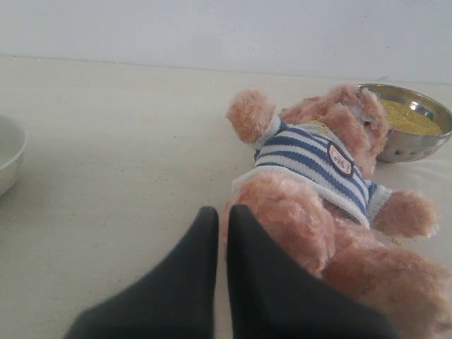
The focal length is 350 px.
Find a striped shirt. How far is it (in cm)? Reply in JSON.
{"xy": [306, 151], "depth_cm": 29.9}
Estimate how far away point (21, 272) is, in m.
0.293
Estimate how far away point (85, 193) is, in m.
0.375
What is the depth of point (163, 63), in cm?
67.2
